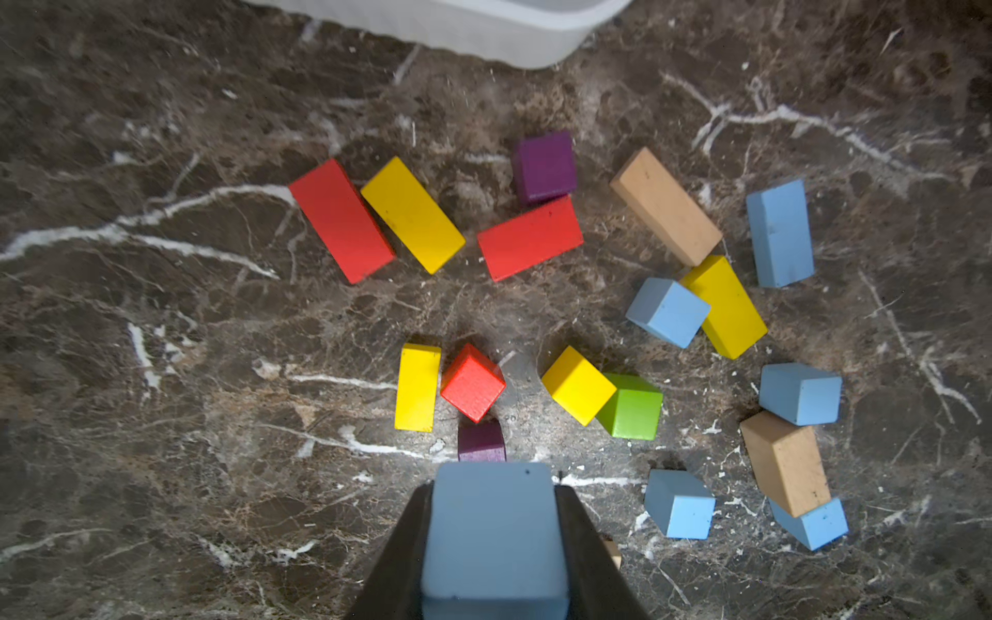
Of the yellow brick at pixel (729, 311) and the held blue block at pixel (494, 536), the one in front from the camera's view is the held blue block.
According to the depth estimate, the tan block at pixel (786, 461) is 23.2 centimetres from the camera.
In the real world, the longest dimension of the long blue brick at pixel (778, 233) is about 6.0 centimetres.
